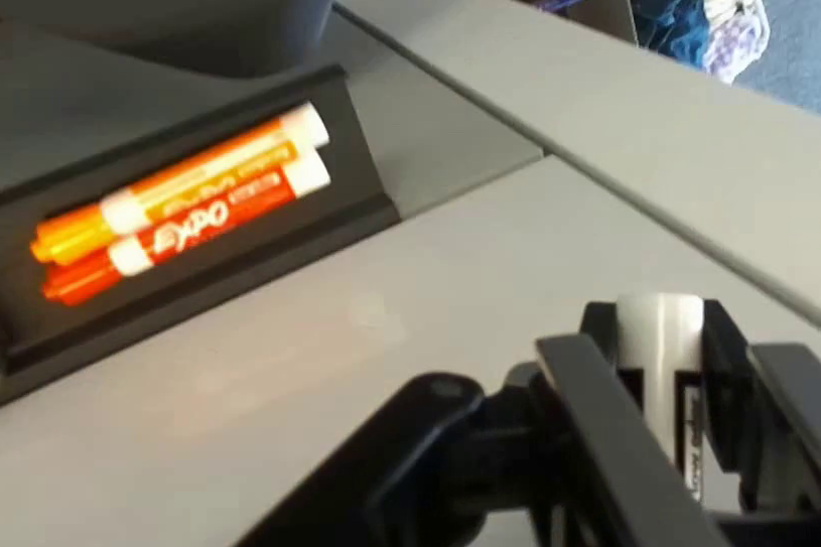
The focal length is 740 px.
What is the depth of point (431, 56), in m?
0.516
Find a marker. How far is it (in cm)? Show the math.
Location: (264, 147)
Edge pixels: (34, 253), (322, 123)
Size in pixels = sqrt((322 - 34)^2 + (253 - 123)^2) = 316 px
Real size ≈ 12.1 cm
Distance from the camera = focal length * real size / size in pixels = 740 * 12.1 / 316 = 28.3 cm
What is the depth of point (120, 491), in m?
0.250
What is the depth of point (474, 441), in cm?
11.4
